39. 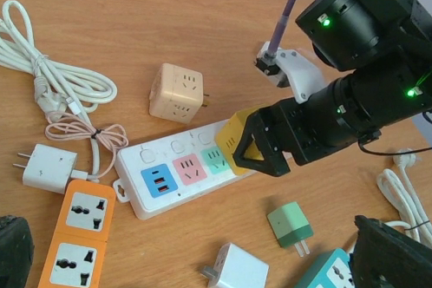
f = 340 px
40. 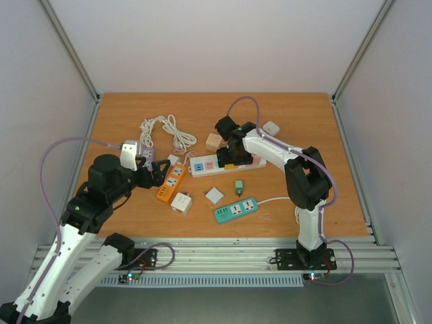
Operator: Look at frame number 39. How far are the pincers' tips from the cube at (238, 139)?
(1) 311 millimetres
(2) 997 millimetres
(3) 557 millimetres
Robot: 1
